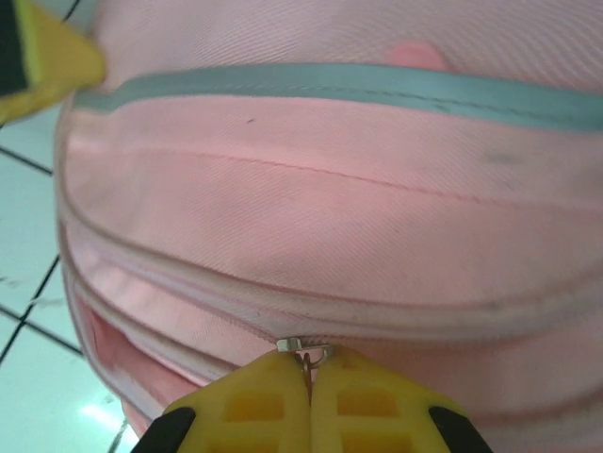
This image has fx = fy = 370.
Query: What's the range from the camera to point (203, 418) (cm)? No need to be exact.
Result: 6 cm
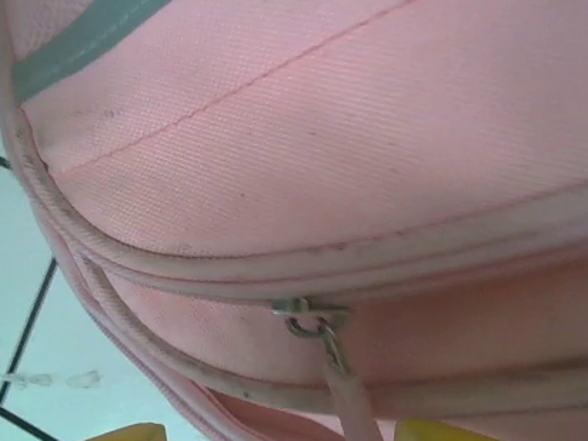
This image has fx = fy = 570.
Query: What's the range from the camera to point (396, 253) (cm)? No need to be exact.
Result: 9 cm
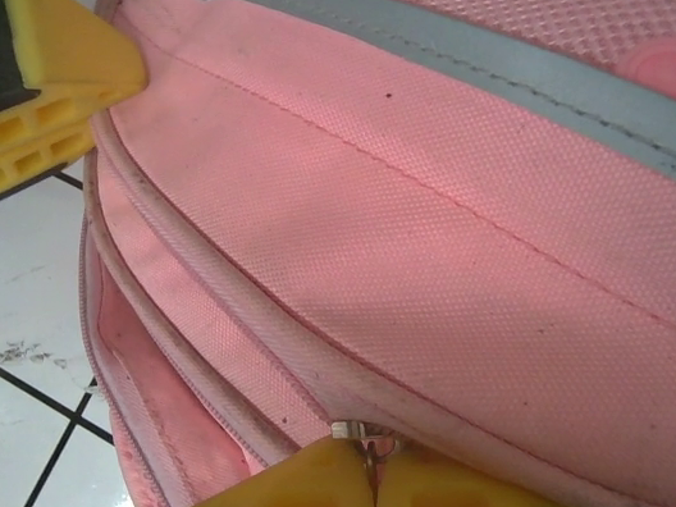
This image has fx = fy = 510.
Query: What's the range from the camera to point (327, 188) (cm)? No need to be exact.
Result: 10 cm
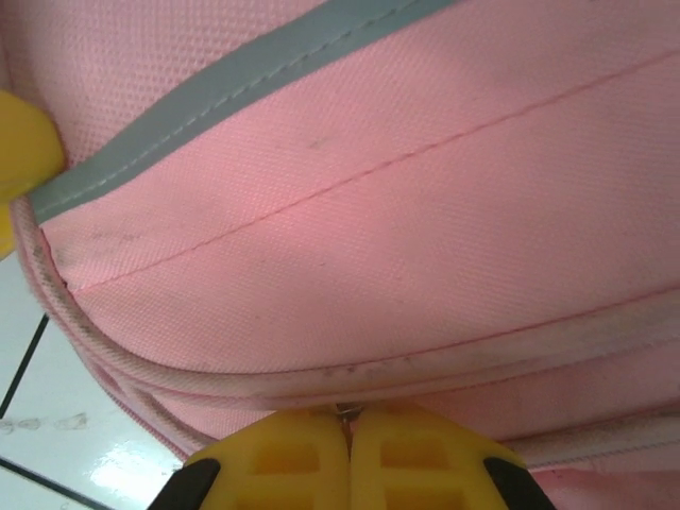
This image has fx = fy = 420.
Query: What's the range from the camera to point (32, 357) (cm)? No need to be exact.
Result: 20 cm
